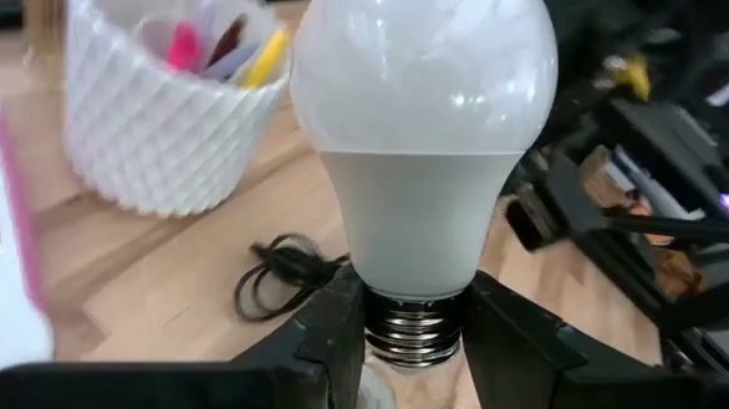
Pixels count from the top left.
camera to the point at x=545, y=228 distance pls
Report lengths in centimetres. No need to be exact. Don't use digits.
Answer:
Twenty-one centimetres
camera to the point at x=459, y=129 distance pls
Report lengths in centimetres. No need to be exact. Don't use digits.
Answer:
Seven centimetres
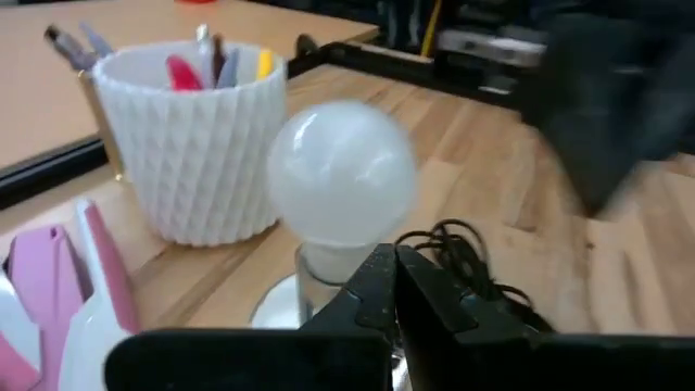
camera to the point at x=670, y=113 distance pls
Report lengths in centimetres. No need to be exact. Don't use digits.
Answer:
Thirteen centimetres
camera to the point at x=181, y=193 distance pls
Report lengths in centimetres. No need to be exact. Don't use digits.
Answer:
Twenty-three centimetres
